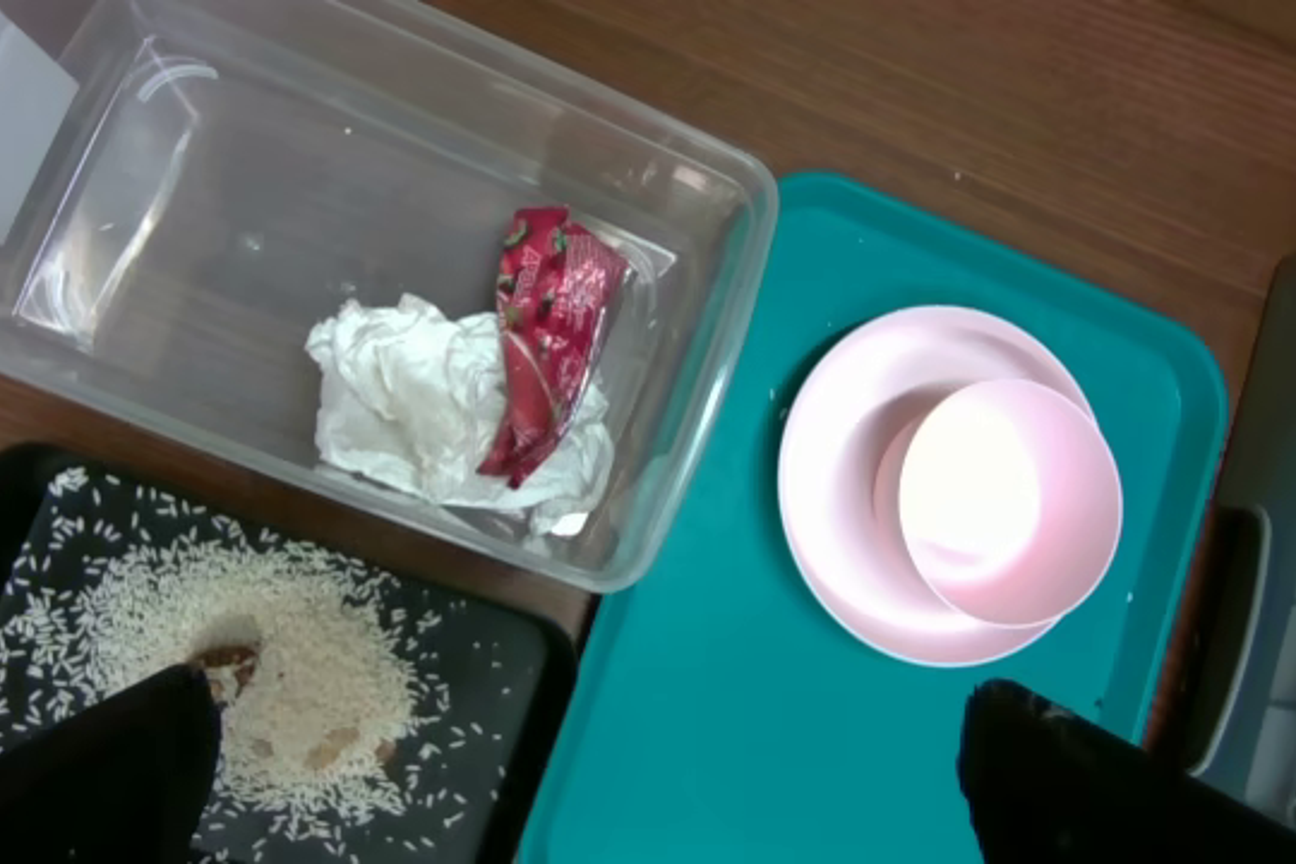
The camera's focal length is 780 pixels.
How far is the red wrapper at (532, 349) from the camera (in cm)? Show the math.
Real span ≈ 12.2 cm
Opposite edges: (488, 475), (576, 226)
Apparent span = sqrt((576 - 488)^2 + (475 - 226)^2) = 264 px
Distance = focal length * real span / apparent span = 780 * 12.2 / 264 = 36.0 cm
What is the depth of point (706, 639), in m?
0.400
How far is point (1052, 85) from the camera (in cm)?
45.4
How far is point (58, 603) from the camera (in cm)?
35.6
